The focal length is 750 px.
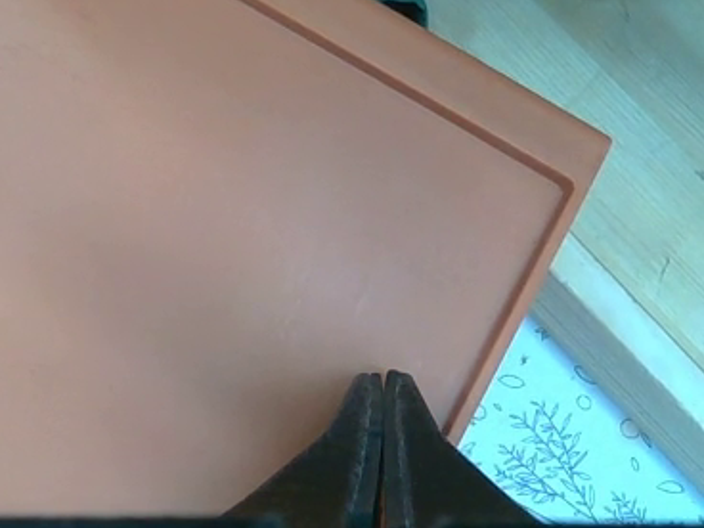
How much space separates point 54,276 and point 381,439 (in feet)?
0.263

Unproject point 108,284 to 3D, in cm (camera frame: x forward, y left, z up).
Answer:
(15.3, 4.9, -0.4)

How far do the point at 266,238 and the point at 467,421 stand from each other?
5.6 cm

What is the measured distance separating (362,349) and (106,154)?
0.065m

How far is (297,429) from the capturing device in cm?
15.1

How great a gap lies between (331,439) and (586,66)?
0.263 metres

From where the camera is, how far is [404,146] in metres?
0.159

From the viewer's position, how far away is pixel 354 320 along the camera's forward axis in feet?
0.507

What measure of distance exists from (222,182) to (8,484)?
0.073 meters

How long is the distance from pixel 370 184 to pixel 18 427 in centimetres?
8.5

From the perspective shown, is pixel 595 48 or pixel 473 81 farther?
pixel 595 48

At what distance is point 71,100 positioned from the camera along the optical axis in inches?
6.16

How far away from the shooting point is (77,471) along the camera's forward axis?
14.8cm

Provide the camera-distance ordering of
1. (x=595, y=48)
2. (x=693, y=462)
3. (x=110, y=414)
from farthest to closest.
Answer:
(x=595, y=48)
(x=693, y=462)
(x=110, y=414)

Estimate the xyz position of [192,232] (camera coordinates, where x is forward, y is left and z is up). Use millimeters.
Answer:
(155, 32, 6)

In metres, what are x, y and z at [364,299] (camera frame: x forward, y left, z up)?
(0.155, -0.003, -0.007)

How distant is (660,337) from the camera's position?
0.255 meters

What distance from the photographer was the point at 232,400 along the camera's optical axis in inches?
5.96

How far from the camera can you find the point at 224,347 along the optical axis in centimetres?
15.3

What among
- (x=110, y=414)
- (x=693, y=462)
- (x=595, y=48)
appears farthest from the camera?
(x=595, y=48)

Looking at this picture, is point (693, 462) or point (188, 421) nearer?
point (188, 421)

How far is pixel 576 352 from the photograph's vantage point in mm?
294

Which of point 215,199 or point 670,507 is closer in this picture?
point 215,199
